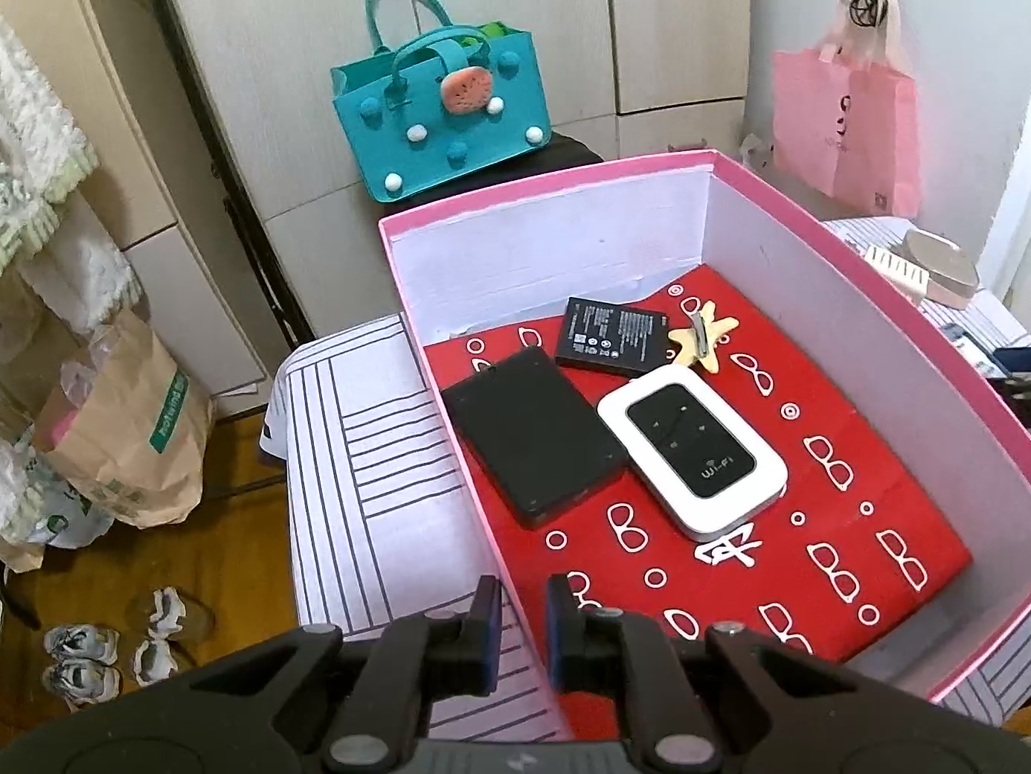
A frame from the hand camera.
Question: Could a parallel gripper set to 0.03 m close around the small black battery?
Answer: Nope

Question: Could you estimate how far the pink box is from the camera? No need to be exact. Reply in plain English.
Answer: The pink box is at a depth of 0.32 m.

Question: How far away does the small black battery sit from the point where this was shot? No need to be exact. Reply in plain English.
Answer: From the lens, the small black battery is about 0.33 m away.

